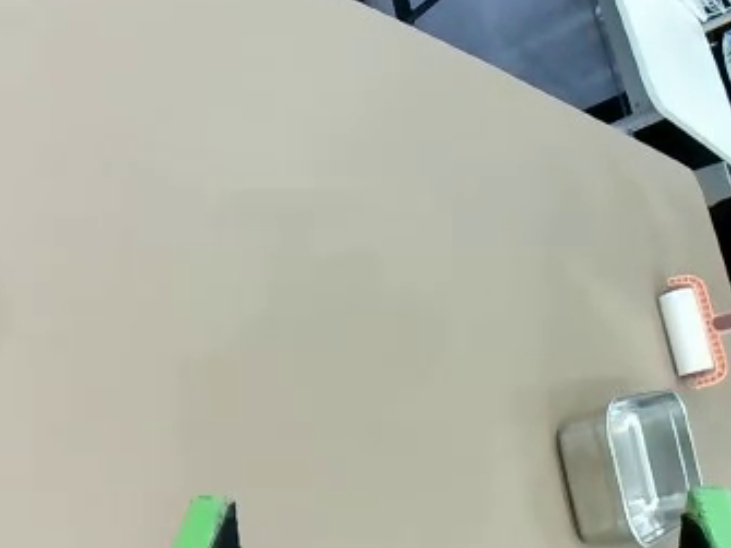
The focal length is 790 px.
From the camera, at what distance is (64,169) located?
382 millimetres

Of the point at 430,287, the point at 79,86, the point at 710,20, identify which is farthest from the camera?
the point at 710,20

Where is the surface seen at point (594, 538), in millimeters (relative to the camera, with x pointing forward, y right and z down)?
(608, 186, 218)

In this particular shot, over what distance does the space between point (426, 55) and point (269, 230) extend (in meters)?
0.278

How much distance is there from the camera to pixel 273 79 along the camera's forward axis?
1.705 feet

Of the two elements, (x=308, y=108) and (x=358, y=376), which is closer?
(x=358, y=376)

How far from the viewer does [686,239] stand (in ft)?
3.475

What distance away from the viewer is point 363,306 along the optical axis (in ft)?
1.698

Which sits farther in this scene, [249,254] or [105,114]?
[249,254]

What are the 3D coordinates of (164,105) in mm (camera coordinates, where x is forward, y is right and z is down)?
(443, -117, -97)

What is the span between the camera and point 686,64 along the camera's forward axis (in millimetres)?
1458

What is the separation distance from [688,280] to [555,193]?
25.9cm

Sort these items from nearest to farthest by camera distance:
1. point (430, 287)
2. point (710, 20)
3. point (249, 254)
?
1. point (249, 254)
2. point (430, 287)
3. point (710, 20)

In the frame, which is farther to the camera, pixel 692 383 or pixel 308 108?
pixel 692 383

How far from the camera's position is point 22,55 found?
380mm

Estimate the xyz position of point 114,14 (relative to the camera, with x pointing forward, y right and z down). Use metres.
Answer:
(0.434, -0.149, -0.151)

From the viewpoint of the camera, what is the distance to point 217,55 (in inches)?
19.12

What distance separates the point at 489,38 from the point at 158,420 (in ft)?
8.356

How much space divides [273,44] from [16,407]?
0.310m

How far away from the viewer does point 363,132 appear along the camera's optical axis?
573 mm

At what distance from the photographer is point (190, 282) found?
42.1 centimetres

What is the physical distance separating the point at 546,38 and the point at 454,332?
9.096ft

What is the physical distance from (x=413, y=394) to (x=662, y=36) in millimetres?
1128
